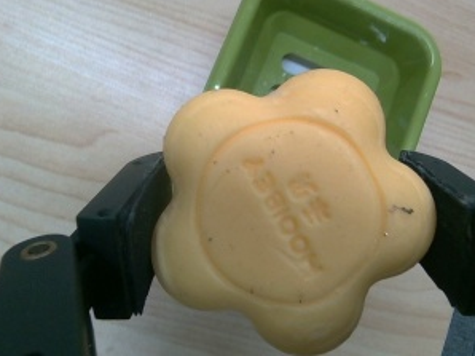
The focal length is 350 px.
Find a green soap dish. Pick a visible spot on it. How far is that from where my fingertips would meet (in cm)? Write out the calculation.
Where the fingertips would meet: at (291, 190), depth ≈ 11.2 cm
Green soap dish: at (308, 26), depth ≈ 16.9 cm
Ahead = object depth - fingertip depth = 16.9 - 11.2 = 5.7 cm
Right of the fingertips ≈ 1.3 cm
Down from the fingertips ≈ -7.6 cm
Total distance = √(ahead² + right² + down²) = √(5.7² + 1.3² + (-7.6)²) = 9.6 cm
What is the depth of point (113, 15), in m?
0.169
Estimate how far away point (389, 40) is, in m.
0.161
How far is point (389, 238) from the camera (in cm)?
7.0
